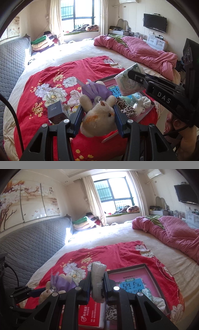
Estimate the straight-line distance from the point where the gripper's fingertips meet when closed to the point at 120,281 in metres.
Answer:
0.264

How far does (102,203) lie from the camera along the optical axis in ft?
9.881

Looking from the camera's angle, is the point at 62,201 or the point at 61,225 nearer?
the point at 61,225

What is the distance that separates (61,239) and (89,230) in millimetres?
824

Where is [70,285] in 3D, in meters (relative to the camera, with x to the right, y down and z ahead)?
(-0.056, 0.065, 0.144)

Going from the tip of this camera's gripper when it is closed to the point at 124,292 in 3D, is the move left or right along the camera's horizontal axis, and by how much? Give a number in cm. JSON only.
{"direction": "right", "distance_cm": 2.8}

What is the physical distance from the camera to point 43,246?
867 millimetres

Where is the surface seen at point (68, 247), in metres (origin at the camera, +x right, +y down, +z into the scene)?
(-0.444, -0.098, 1.090)

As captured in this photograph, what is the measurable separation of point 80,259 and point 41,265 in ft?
1.824

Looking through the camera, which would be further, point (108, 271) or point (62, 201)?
point (62, 201)

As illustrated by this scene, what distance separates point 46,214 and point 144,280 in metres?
1.849

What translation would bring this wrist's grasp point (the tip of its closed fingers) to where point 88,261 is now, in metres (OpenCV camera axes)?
(-0.080, 0.023, 0.479)

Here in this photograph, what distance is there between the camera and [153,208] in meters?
2.013

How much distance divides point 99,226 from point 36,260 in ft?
7.069

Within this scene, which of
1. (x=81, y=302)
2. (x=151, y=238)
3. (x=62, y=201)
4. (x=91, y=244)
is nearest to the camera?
(x=81, y=302)

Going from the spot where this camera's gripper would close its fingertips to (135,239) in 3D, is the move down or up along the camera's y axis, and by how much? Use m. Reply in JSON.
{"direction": "up", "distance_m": 0.193}

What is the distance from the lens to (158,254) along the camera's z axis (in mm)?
427

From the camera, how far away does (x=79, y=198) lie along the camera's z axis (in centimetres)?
233.6

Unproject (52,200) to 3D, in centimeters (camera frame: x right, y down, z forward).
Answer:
(-115.3, -135.3, 131.6)

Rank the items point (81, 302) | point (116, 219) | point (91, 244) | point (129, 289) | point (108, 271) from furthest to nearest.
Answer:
point (116, 219) → point (91, 244) → point (108, 271) → point (129, 289) → point (81, 302)

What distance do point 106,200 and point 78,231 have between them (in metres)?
2.345

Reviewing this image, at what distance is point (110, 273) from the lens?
15.74 inches

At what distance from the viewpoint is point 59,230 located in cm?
130.1

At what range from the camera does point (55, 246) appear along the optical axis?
110.5 cm

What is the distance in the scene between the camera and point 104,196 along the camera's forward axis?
9.244 feet

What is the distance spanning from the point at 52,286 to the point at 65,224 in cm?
174.8

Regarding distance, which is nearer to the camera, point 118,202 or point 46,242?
point 46,242
